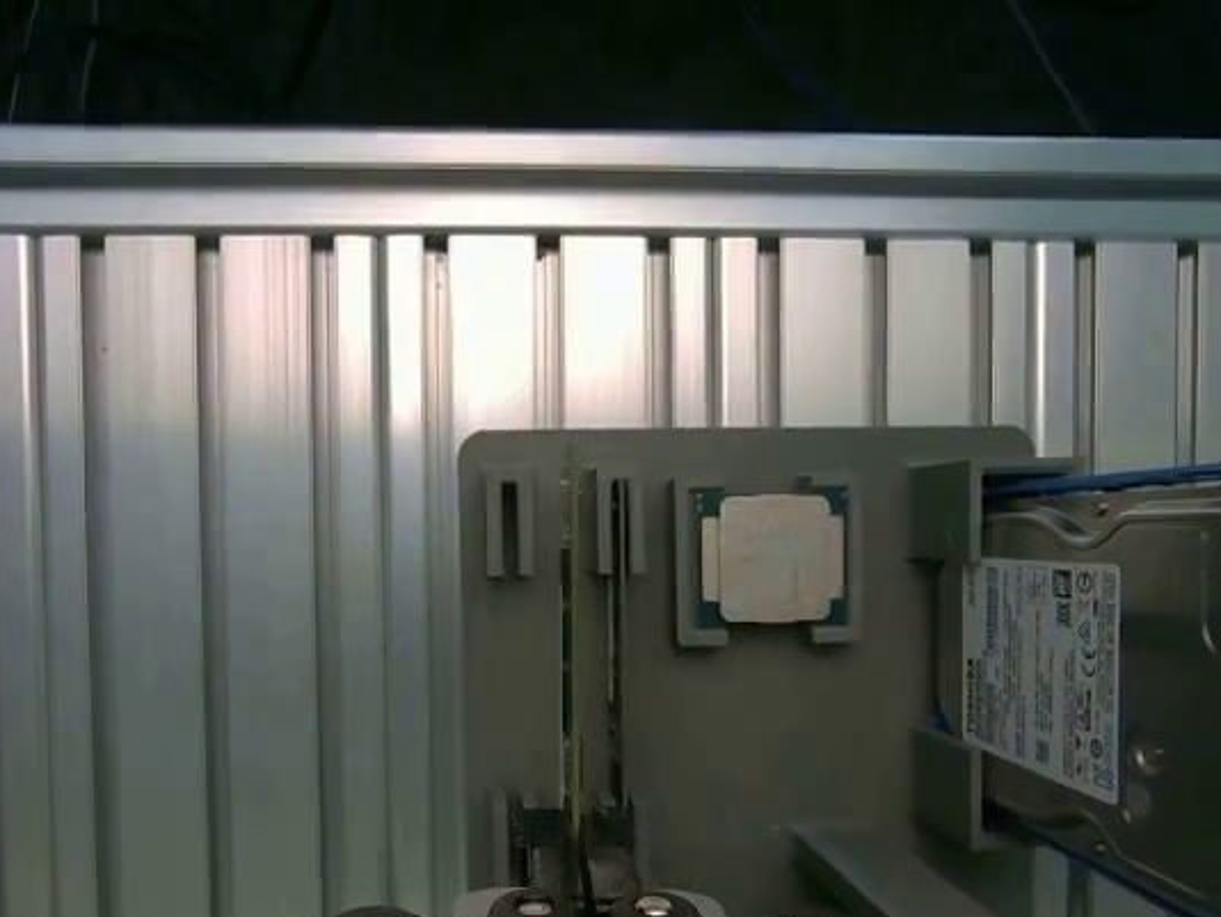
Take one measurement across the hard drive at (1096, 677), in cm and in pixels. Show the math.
True span ≈ 10.0 cm
Endpoints: (1096, 492), (1096, 865)
Span in pixels = 865 - 492 = 373 px
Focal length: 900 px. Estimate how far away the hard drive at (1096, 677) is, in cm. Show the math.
Distance from the camera = focal length × true span / span in pixels = 900 × 10.0 / 373 = 24.1 cm
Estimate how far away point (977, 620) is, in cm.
29.0
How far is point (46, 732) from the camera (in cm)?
31.6
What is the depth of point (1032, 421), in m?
0.332
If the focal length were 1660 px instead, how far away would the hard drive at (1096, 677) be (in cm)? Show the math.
Distance from the camera = focal length × true span / span in pixels = 1660 × 10.0 / 373 = 44.5 cm
